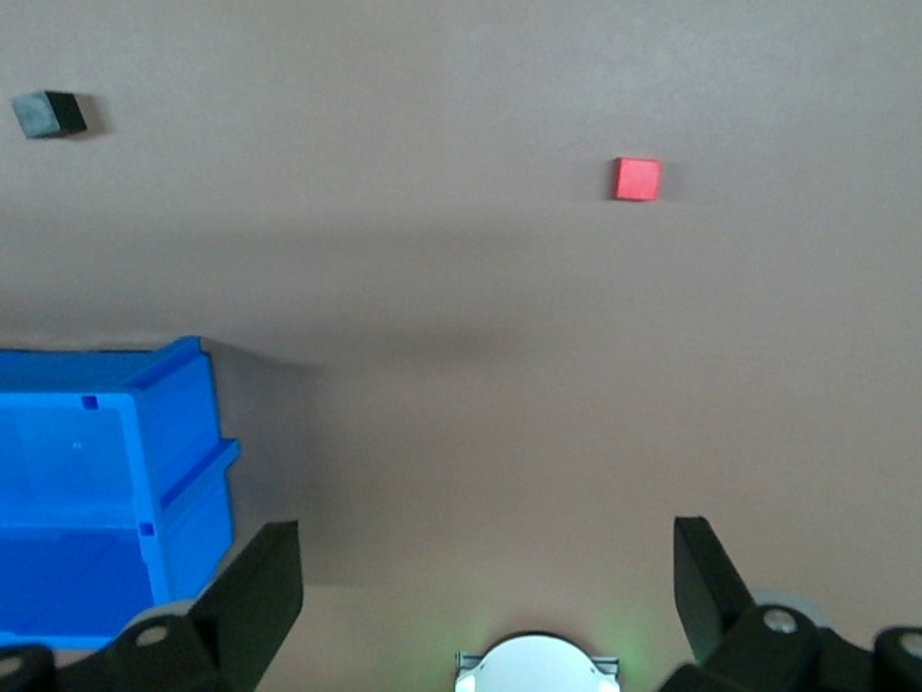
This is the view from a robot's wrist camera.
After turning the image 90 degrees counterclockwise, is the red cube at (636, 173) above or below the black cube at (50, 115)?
Above.
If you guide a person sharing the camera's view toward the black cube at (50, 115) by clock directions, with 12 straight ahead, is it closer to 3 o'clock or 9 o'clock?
9 o'clock.
